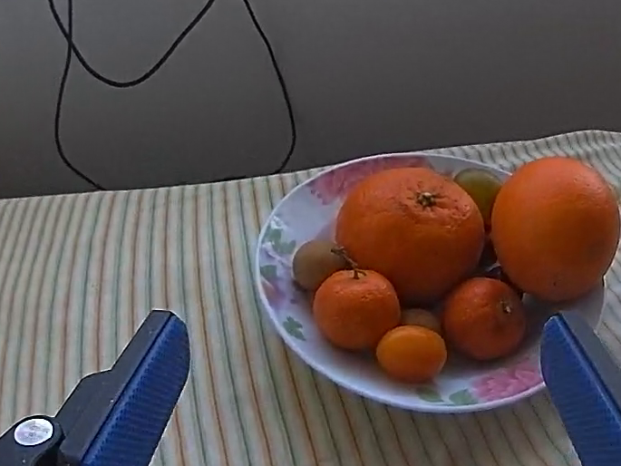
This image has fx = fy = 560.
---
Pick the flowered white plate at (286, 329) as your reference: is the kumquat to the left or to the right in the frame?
right
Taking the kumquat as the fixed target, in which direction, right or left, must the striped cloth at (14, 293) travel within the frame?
right
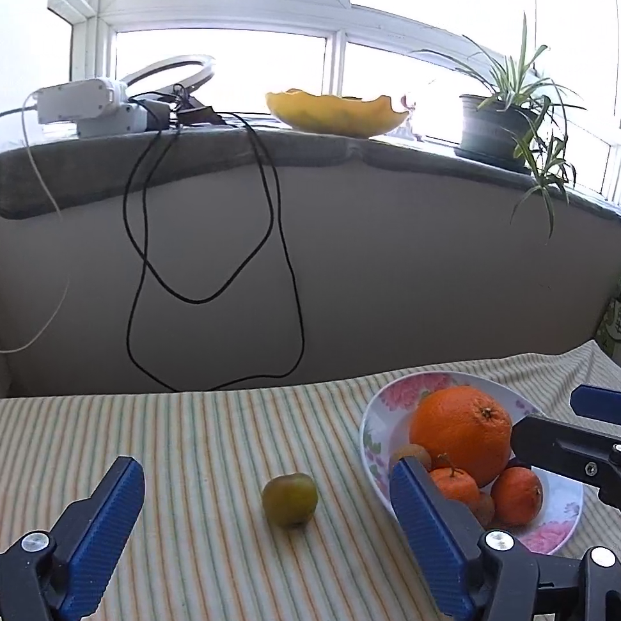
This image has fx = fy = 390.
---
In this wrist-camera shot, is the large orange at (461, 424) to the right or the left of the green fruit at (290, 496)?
right
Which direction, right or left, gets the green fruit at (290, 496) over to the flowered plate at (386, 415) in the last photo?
right
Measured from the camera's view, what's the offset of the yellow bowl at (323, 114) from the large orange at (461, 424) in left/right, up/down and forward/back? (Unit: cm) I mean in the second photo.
left by 5.0, up by 33.9 and forward by 19.9
